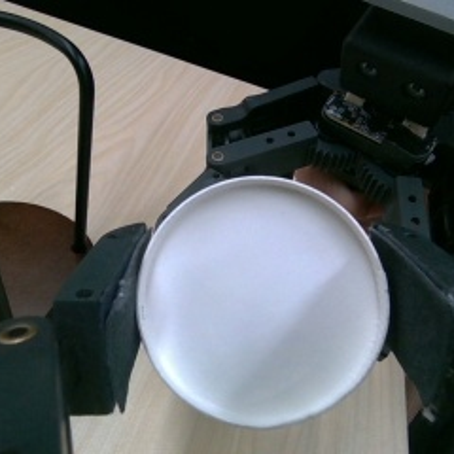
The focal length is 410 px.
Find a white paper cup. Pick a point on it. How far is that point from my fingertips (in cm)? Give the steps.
Where the fingertips would meet: at (254, 254), depth ~ 11.4 cm
White paper cup: at (265, 297), depth ~ 8.7 cm
Ahead = object depth - fingertip depth = 8.7 - 11.4 = -2.7 cm
Right of the fingertips ~ 0.0 cm
Down from the fingertips ~ 0.8 cm
Distance = sqrt(ahead**2 + right**2 + down**2) = sqrt((-2.7)**2 + 0.0**2 + 0.8**2) = 2.8 cm
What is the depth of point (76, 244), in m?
0.235
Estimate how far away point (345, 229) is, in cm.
8.7
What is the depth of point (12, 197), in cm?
27.4
